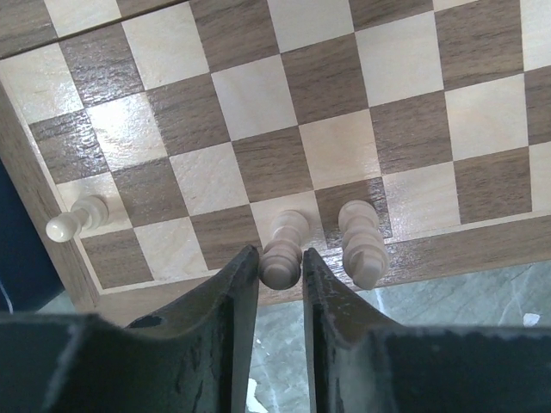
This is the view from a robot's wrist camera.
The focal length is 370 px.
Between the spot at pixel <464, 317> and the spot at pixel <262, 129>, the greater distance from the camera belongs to the spot at pixel <464, 317>.
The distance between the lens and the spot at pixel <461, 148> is 15.2 cm.
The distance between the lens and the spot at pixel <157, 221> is 18.5 cm.
